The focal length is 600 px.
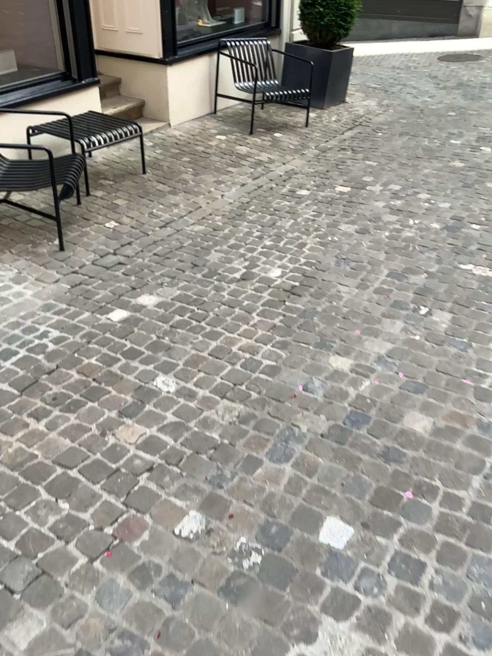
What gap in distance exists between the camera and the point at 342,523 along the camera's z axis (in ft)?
6.02

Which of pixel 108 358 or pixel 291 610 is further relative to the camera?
pixel 108 358

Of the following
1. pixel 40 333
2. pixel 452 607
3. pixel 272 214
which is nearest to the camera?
pixel 452 607

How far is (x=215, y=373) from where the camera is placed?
8.28 ft

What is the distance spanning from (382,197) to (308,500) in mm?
3012

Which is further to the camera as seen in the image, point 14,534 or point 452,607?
point 14,534

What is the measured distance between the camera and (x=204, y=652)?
4.88ft

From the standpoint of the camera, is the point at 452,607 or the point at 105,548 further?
the point at 105,548

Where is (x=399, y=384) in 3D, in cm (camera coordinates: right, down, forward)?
(62, 23, 243)

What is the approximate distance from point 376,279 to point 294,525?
5.77 feet

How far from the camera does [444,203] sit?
4.30m

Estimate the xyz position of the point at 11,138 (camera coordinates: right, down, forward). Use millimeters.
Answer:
(-1592, -1291, 4138)

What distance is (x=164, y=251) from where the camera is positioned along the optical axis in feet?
11.8

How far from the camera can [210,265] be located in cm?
344

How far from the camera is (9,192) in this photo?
4066 millimetres

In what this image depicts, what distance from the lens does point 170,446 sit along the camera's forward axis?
215 cm

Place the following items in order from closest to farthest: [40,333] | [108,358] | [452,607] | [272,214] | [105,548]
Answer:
[452,607] → [105,548] → [108,358] → [40,333] → [272,214]

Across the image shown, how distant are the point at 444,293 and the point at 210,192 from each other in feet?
6.81

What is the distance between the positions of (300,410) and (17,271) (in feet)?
6.29

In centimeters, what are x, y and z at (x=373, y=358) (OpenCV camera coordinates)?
(55, 13, 259)

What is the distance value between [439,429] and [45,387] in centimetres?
154

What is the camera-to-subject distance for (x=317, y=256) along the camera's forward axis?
3.52 meters

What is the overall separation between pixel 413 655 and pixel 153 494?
89 centimetres
